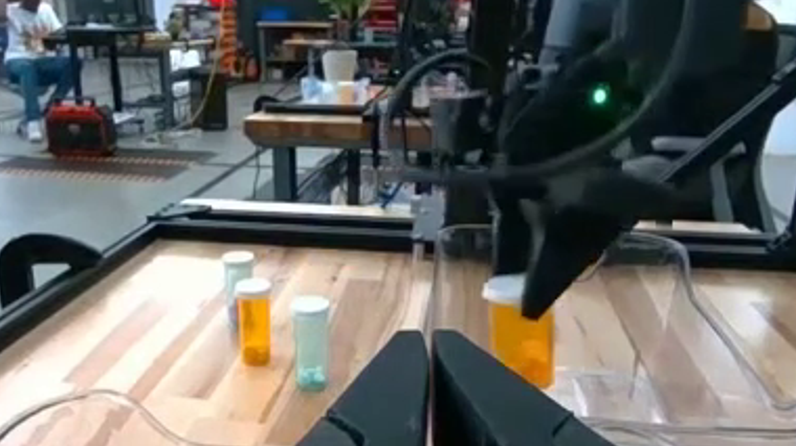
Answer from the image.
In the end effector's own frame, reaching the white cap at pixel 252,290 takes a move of 10.2cm to the left, 14.6cm down and 36.4cm forward.
